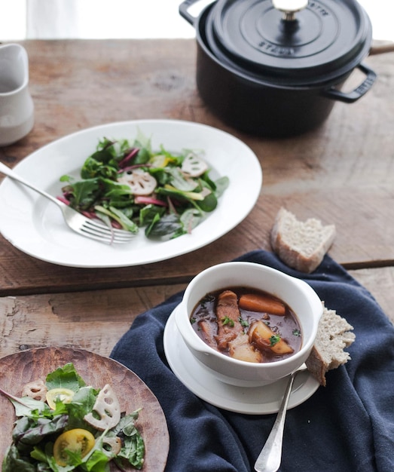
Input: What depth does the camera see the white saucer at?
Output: Approx. 89 centimetres.
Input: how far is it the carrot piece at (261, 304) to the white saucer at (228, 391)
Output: Approx. 9 centimetres.
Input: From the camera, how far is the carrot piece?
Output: Approx. 91 centimetres.
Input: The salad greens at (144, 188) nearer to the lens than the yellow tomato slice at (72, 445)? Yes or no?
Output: No.
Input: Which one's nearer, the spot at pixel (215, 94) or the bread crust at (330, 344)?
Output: The bread crust at (330, 344).
